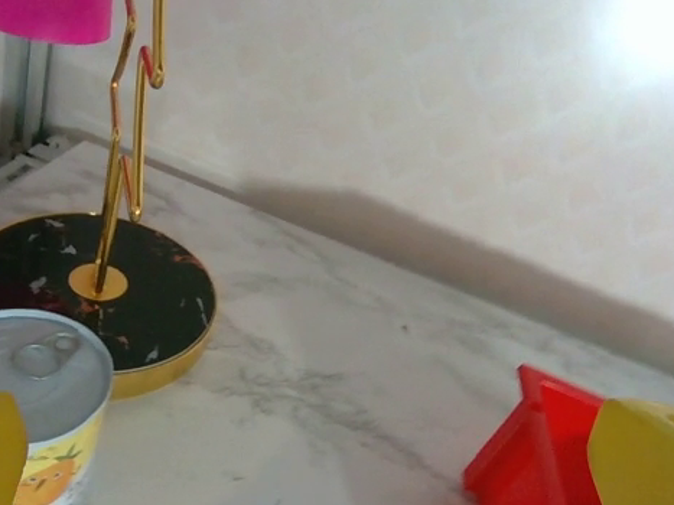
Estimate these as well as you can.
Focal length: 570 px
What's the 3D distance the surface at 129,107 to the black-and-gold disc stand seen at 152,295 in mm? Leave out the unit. 244
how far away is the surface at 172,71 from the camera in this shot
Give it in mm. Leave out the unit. 496
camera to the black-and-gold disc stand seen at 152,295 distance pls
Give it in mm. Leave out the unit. 354
